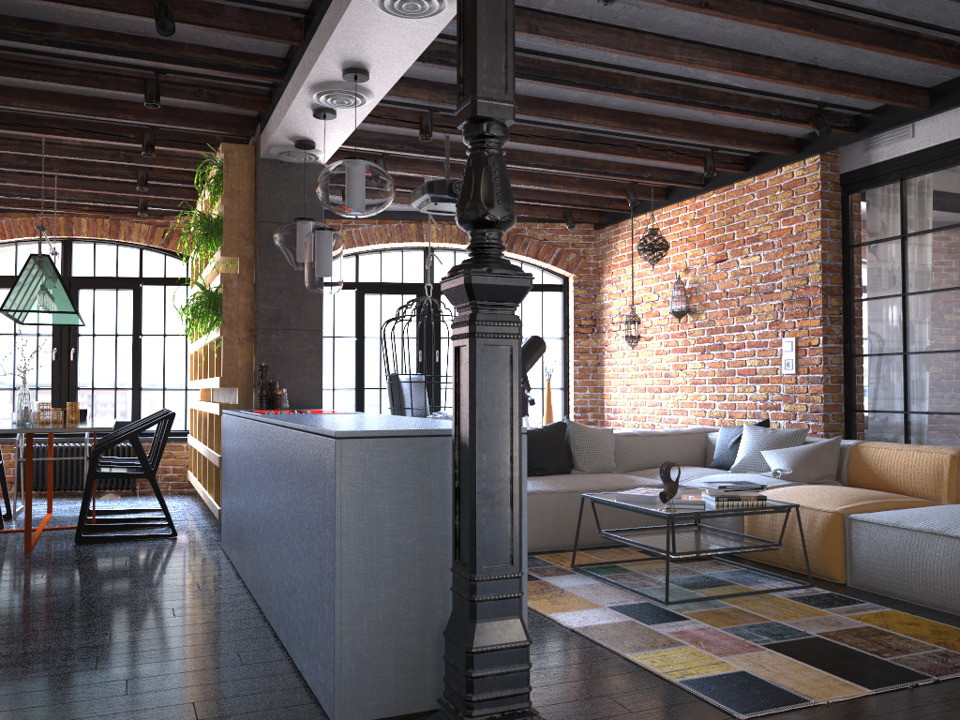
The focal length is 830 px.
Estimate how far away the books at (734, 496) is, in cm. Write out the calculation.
Endpoints: (702, 496), (766, 496)
Actual span ≈ 31.1 cm
Apparent span = 766 - 702 = 64 px
Distance = focal length × actual span / apparent span = 830 × 31.1 / 64 = 403.3 cm
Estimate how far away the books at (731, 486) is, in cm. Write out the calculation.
Endpoints: (703, 486), (766, 485)
Actual span ≈ 30.2 cm
Apparent span = √((766 - 703)² + (486 - 485)²) = 63 px
Distance = focal length × actual span / apparent span = 830 × 30.2 / 63 = 397.9 cm
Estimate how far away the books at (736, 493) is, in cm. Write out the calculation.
Endpoints: (704, 491), (760, 491)
Actual span ≈ 27.2 cm
Apparent span = 760 - 704 = 56 px
Distance = focal length × actual span / apparent span = 830 × 27.2 / 56 = 403.1 cm
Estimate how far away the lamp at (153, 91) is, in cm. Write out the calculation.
Endpoints: (155, 73), (155, 108)
Actual span ≈ 19.4 cm
Apparent span = 108 - 73 = 35 px
Distance = focal length × actual span / apparent span = 830 × 19.4 / 35 = 460.1 cm
